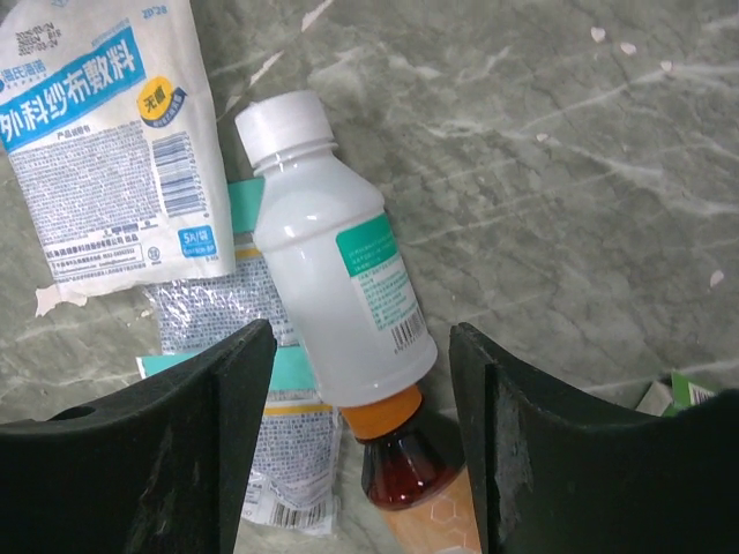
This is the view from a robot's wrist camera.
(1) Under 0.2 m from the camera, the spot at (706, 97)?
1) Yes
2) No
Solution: 1
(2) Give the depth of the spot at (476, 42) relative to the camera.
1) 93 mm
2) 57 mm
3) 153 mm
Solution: 3
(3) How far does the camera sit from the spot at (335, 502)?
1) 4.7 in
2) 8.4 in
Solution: 2
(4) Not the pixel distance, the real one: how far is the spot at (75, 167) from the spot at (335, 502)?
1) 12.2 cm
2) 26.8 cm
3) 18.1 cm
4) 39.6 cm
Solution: 3
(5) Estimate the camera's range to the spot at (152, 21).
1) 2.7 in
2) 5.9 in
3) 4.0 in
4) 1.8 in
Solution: 2
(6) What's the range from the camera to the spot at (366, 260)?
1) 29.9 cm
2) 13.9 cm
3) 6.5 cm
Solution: 2
